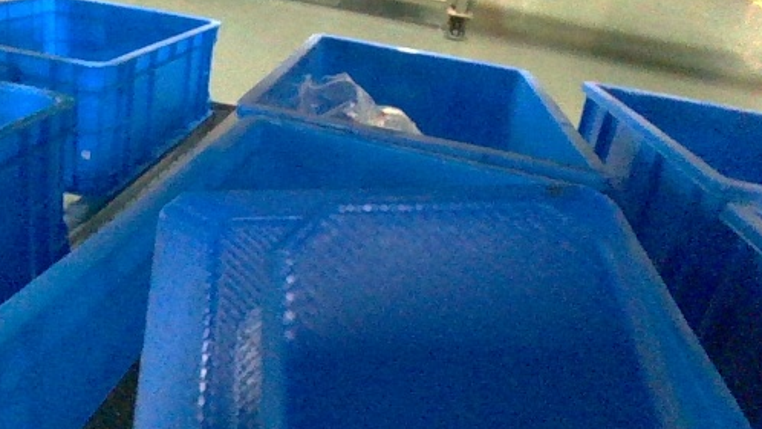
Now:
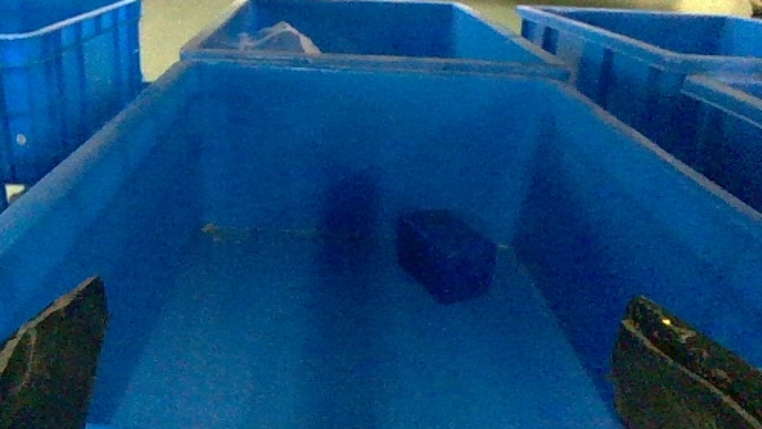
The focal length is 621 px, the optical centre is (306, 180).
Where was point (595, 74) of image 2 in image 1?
[645, 175]
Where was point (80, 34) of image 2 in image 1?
[154, 60]
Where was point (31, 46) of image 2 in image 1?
[107, 74]
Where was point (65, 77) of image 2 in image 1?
[135, 101]
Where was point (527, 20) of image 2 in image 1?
[590, 100]
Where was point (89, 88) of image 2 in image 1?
[156, 109]
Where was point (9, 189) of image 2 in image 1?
[68, 198]
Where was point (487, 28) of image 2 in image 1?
[543, 108]
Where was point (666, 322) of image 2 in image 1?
on the gripper
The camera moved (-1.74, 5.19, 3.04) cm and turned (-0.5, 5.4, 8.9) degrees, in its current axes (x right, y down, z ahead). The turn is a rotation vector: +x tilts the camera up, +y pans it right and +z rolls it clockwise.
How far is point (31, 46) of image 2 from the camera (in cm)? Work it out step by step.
Match in image 1: (107, 74)
Lens distortion: small
Without the rotation = (107, 74) rotated by (0.5, -5.4, -8.9) degrees = (25, 102)
Parallax in y = 102 - 46 = 56 px
Pixels from centre = 102 - 180 = -78 px
Depth = (focal length × move down - pixels from centre × move ahead) / parallax = (621 × 5.19 - (-78) × 3.04) / 56 = (3222.99 - (-237.12)) / 56 = 3460.11 / 56 = 61.8 cm
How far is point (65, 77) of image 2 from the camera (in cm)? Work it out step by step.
Match in image 1: (135, 101)
Lens distortion: small
Without the rotation = (135, 101) rotated by (0.5, -5.4, -8.9) degrees = (59, 126)
Parallax in y = 126 - 77 = 49 px
Pixels from centre = 126 - 180 = -54 px
Depth = (focal length × move down - pixels from centre × move ahead) / parallax = (621 × 5.19 - (-54) × 3.04) / 49 = (3222.99 - (-164.16)) / 49 = 3387.15 / 49 = 69.1 cm
